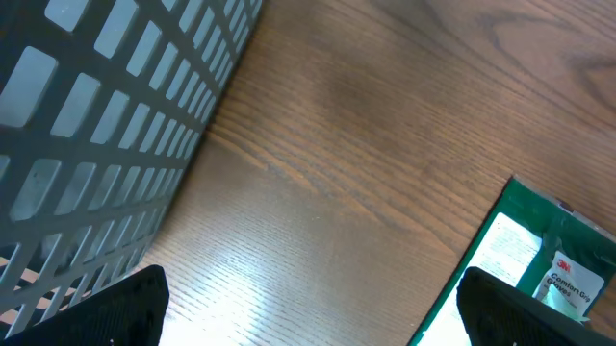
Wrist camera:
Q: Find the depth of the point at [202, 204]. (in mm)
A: It's roughly 334 millimeters from the lens.
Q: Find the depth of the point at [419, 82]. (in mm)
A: It's roughly 342 millimeters from the lens.
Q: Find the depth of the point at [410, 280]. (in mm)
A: It's roughly 330 millimeters from the lens.
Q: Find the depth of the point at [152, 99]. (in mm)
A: It's roughly 177 millimeters from the lens.
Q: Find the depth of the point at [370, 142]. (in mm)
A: It's roughly 338 millimeters from the lens.
